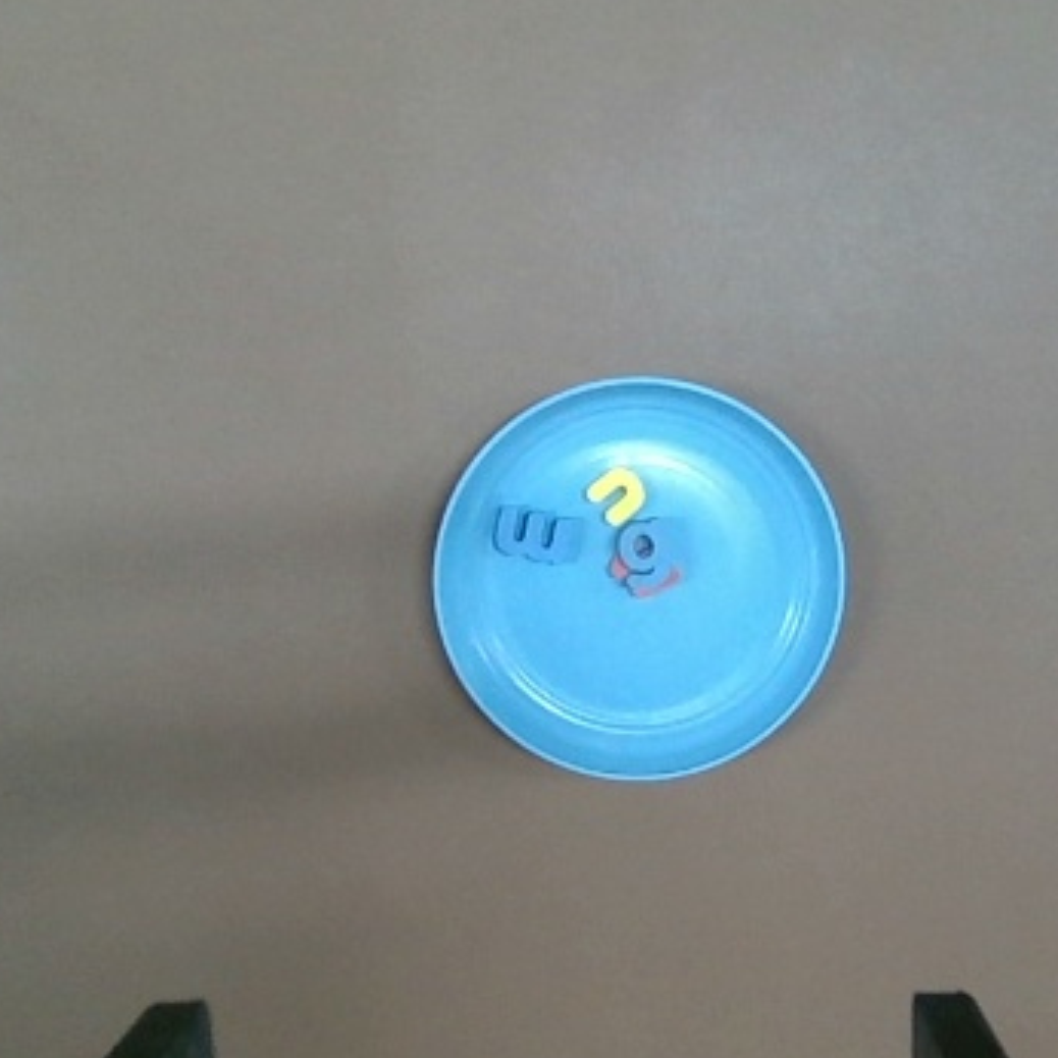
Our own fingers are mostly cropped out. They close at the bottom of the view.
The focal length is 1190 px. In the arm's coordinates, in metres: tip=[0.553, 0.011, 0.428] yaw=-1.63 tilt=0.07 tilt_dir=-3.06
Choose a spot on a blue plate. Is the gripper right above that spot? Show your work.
Blue plate: pixel (643, 545)
Going straight down, the gripper lands at: (607, 548)
Error right in the picture ≈ 0.018 m
Error up in the picture ≈ 0.001 m
Picture right, in the arm's axes = (cos(yaw), sin(yaw)) = (cos(-1.63), sin(-1.63)) = (-0.059, -0.998)
Picture up, in the arm's axes = (-sin(yaw), cos(yaw)) = (0.998, -0.059)
Move = error right · picture right + error up · picture up = 0.018 · (-0.059, -0.998) + 0.001 · (0.998, -0.059) = (0.000, -0.018) m
New position = tip + move = (0.553, 0.011) + (0.000, -0.018) = (0.553, -0.007) m
Distance to move = √(0.000² + (-0.018)²) = 0.018 m
Lined up (within 0.02 m)? 0.018 < 0.02, so yes
